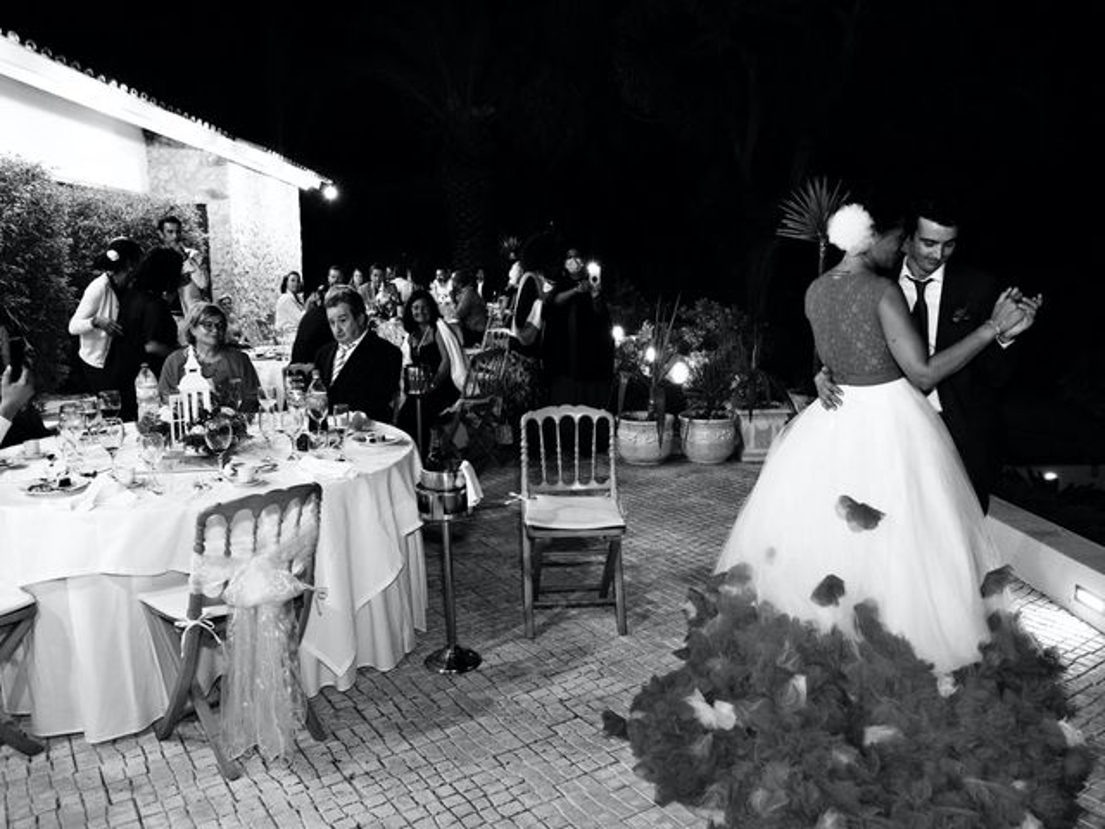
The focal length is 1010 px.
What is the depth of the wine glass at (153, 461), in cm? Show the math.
Edge pixels: (151, 432), (153, 490)
Real span ~ 22.8 cm
Apparent span = sqrt((153 - 151)**2 + (490 - 432)**2) = 58 px
Distance = focal length * real span / apparent span = 1010 * 22.8 / 58 = 397.0 cm
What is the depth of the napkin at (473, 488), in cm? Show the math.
Edge pixels: (463, 460), (473, 508)
Real span ~ 21.9 cm
Apparent span = sqrt((473 - 463)**2 + (508 - 460)**2) = 49 px
Distance = focal length * real span / apparent span = 1010 * 21.9 / 49 = 451.4 cm
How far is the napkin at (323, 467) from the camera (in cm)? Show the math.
Edge pixels: (297, 464), (355, 475)
Real span ~ 23.3 cm
Apparent span = sqrt((355 - 297)**2 + (475 - 464)**2) = 59 px
Distance = focal length * real span / apparent span = 1010 * 23.3 / 59 = 398.9 cm
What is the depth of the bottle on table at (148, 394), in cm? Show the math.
Edge pixels: (145, 363), (149, 432)
Real span ~ 31.2 cm
Apparent span = sqrt((149 - 145)**2 + (432 - 363)**2) = 69 px
Distance = focal length * real span / apparent span = 1010 * 31.2 / 69 = 456.7 cm
